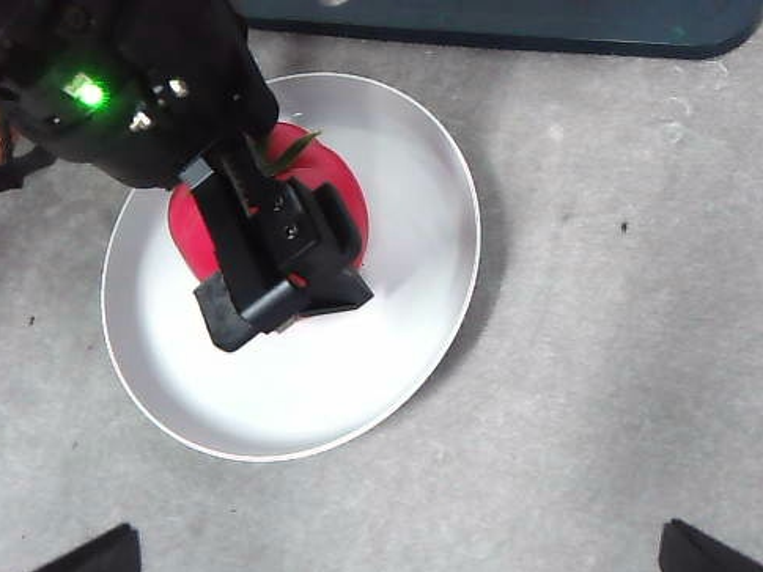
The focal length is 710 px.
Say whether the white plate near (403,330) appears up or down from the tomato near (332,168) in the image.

down

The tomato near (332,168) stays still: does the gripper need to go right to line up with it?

no

